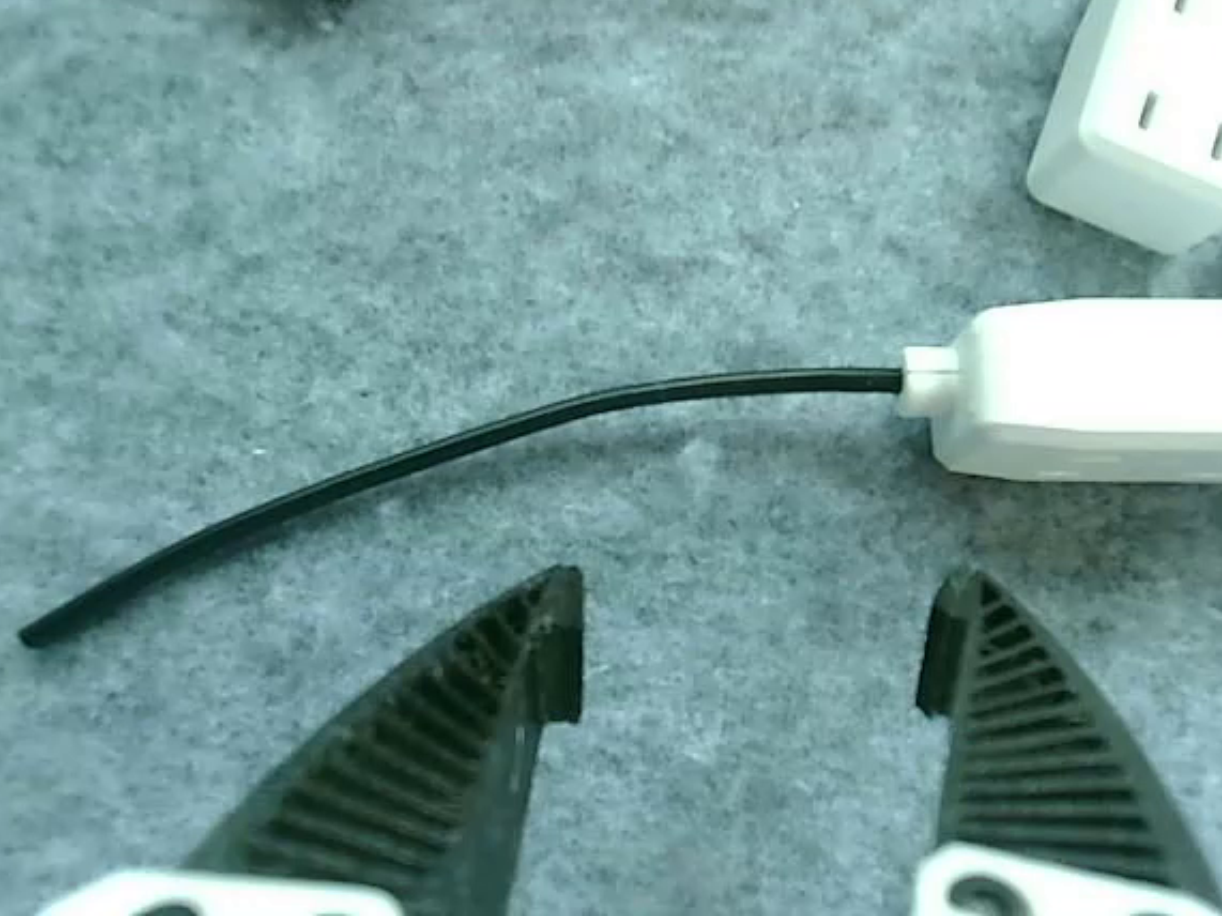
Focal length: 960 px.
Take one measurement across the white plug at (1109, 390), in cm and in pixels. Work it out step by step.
Real size: about 2.7 cm
Edge pixels: (1109, 300), (1109, 480)
Size in pixels = 480 - 300 = 180 px
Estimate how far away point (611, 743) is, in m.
0.140
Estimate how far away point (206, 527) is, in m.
0.141
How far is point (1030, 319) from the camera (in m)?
0.131
